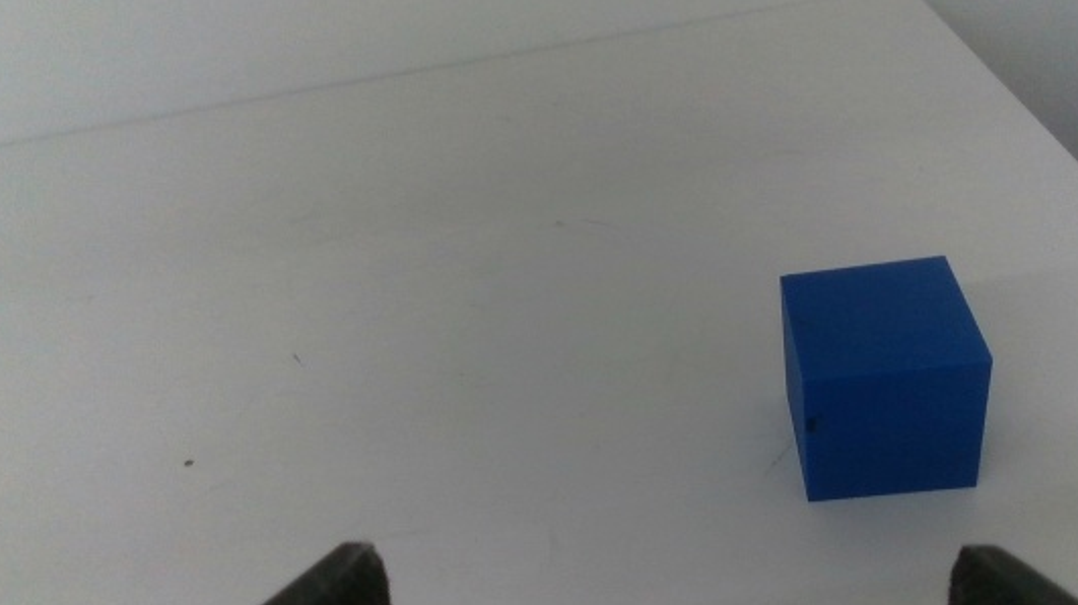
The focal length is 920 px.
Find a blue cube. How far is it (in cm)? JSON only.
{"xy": [884, 376], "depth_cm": 24.6}
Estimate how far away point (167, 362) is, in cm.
39.2
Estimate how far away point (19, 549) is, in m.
0.32
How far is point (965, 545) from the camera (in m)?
0.26
